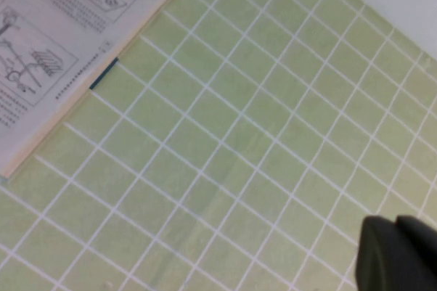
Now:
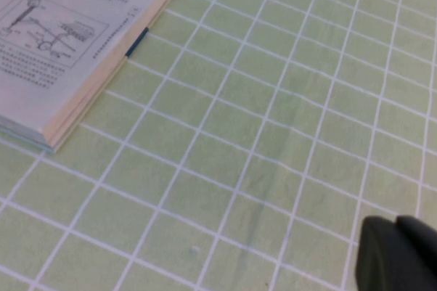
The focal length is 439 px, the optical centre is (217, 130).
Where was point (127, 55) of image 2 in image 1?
[91, 88]
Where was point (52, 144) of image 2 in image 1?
[7, 176]
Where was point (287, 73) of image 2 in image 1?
[235, 127]
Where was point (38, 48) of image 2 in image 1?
[7, 78]
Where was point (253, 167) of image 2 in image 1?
[176, 219]
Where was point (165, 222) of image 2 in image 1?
[89, 258]
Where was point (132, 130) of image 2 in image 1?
[80, 168]
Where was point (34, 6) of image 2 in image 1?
[9, 24]
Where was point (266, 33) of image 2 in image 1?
[229, 79]
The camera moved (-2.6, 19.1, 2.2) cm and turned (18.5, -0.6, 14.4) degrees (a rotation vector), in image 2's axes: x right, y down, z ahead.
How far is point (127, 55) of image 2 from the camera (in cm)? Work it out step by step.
Same point in image 1: (91, 88)
Lens distortion: small
Corrected for the turn = (91, 88) rotated by (-18.5, 0.6, -14.4) degrees = (103, 264)
Parallax in y = 264 - 55 = 209 px
Pixels from centre = 264 - 130 = 134 px
Depth = (focal length * move down - pixels from centre * move ahead) / parallax = (439 * 19.1 - 134 * 2.2) / 209 = (8384.9 - 294.8) / 209 = 8090.1 / 209 = 38.7 cm
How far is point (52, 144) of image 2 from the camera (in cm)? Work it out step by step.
Same point in image 1: (7, 176)
Lens distortion: small
Corrected for the turn = (7, 176) rotated by (-18.5, 0.6, -14.4) degrees = (28, 386)
Parallax in y = 386 - 144 = 242 px
Pixels from centre = 386 - 130 = 256 px
Depth = (focal length * move down - pixels from centre * move ahead) / parallax = (439 * 19.1 - 256 * 2.2) / 242 = (8384.9 - 563.2) / 242 = 7821.7 / 242 = 32.3 cm
